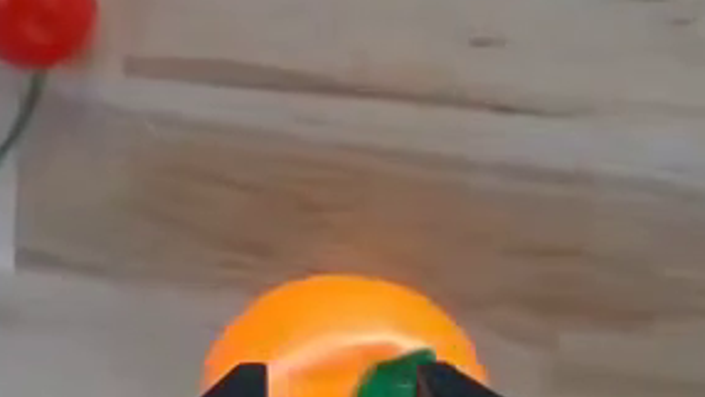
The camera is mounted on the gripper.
Q1. I want to know how far the cherry at 23,1 is from the camera. I need it in centimeters. Tell me briefly.
A1. Along the camera's viewing axis, the cherry at 23,1 is 14.5 centimetres out.

Q2. How far is point 287,90 from where the picture was taken? I need it in centimeters. Tell me briefly.
A2. The depth of point 287,90 is 16.7 centimetres.

Q3. How far does point 144,287 sit from the cherry at 23,1? I need it in centimeters. Tell me briefly.
A3. The distance from the cherry at 23,1 to point 144,287 is 6.3 centimetres.

Q4. Please report the distance between the lens and point 144,287. I need it in centimeters. Tell me briefly.
A4. From the viewpoint of this photo, point 144,287 is 17.1 centimetres away.

Q5. Depth of point 336,112 from the viewer? I need it in centimeters. Tell me briefly.
A5. In camera coordinates, point 336,112 has a depth of 16.7 centimetres.

Q6. Any idea how far point 287,90 is from point 336,112? I need it in centimeters. Tell me briefly.
A6. The distance separating point 287,90 and point 336,112 is roughly 1.1 centimetres.

Q7. So how far is point 146,198 from point 494,112? I need it in centimeters. Tell me briefly.
A7. The real-world distance between point 146,198 and point 494,112 is approximately 7.4 centimetres.

Q8. What's the z-distance of point 624,109 from the camera? I need it in centimeters. Tell me briefly.
A8. Point 624,109 sits 16.7 centimetres from the camera.

